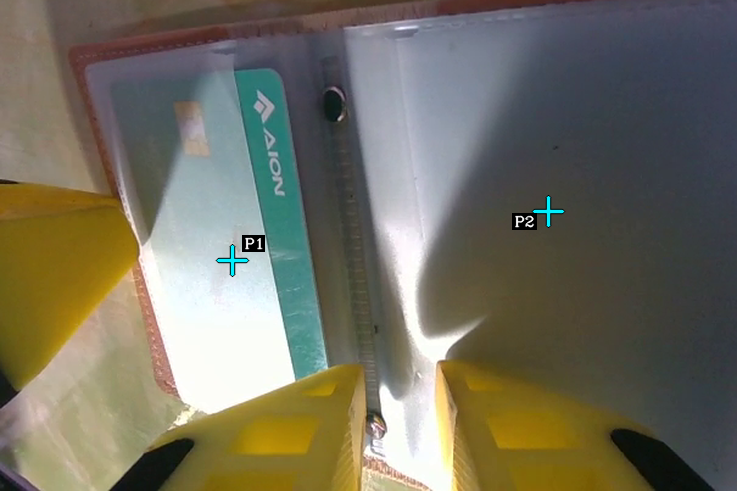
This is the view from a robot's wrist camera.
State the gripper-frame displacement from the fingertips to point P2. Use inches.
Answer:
0.9 inches right, then 1.5 inches up, then 0.1 inches back
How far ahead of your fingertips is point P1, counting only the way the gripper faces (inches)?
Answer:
1.0 inches
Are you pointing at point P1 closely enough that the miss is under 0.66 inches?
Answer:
no
